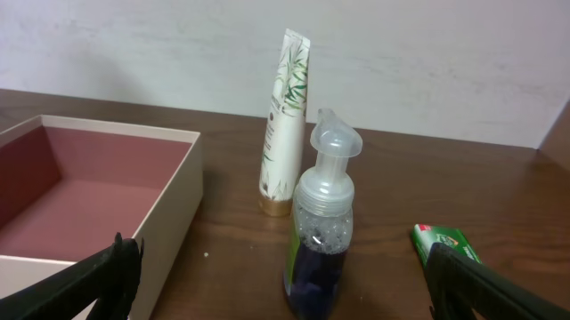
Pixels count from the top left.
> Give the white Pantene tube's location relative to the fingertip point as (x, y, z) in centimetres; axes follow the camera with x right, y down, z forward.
(0.6, -8.3, 19.7)
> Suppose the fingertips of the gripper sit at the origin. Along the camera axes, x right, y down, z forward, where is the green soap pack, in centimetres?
(16.3, 5.0, 22.5)
